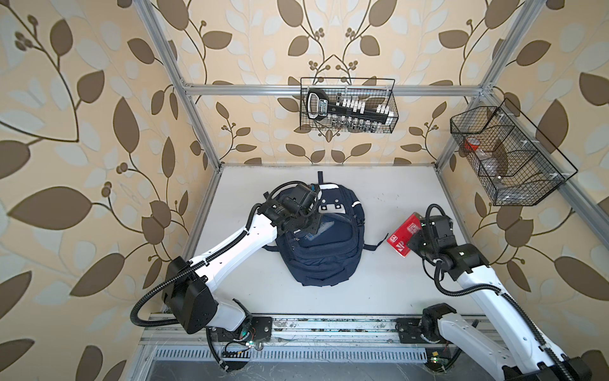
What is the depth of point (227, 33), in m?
0.81
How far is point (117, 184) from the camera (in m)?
0.65
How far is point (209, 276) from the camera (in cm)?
42.5
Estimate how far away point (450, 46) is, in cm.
82.8
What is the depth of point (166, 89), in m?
0.88
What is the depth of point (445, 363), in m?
0.70
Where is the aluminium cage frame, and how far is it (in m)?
(599, 227), 0.538 m
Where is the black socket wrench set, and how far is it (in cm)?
(338, 110), 86.5 cm
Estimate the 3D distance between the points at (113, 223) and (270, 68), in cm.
72.0
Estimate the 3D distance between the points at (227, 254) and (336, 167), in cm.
85.9
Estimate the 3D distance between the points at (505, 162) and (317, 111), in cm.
68.3
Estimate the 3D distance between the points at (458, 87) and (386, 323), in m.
0.92
